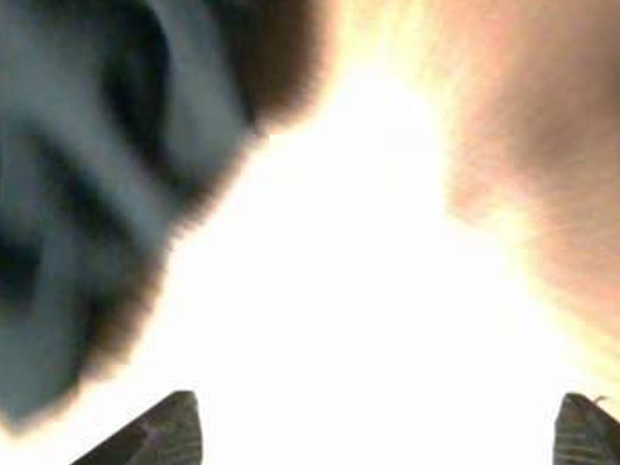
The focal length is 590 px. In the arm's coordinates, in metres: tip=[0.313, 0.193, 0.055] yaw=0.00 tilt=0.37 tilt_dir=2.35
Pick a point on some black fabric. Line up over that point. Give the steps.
Black fabric: pixel (31, 119)
Spot straight below the gripper: (445, 313)
Error right in the picture: about -0.130 m
Error up in the picture: about 0.052 m
Picture right, in the arm's axes = (cos(yaw), sin(yaw)) = (cos(0.00), sin(0.00)) = (1.000, 0.000)
Picture up, in the arm's axes = (-sin(yaw), cos(yaw)) = (0.000, 1.000)
Move = error right * picture right + error up * picture up = -0.130 * (1.000, 0.000) + 0.052 * (0.000, 1.000) = (-0.130, 0.052) m
New position = tip + move = (0.313, 0.193) + (-0.130, 0.052) = (0.183, 0.245) m
Length of the move = sqrt((-0.130)^2 + 0.052^2) = 0.140 m
Lined up before moving (within 0.02 m)? 0.140 >= 0.02, so no
